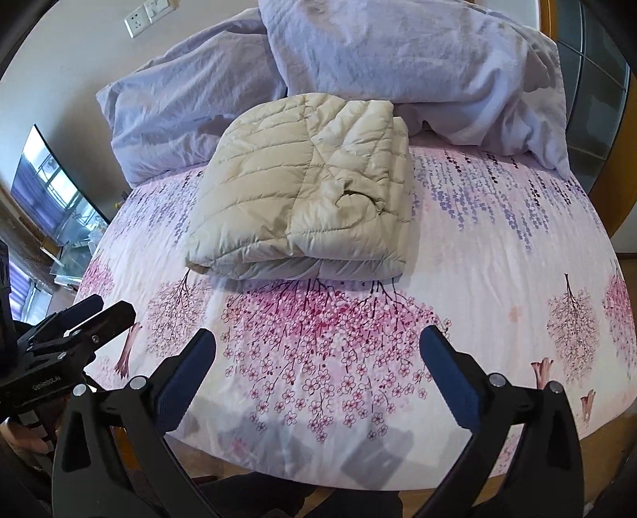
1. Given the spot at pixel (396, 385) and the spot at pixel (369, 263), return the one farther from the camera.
spot at pixel (369, 263)
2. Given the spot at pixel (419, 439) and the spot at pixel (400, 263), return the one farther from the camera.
spot at pixel (400, 263)
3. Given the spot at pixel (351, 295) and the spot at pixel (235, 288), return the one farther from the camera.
spot at pixel (235, 288)
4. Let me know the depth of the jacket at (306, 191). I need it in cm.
24.0
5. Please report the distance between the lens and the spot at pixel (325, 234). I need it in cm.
21.6
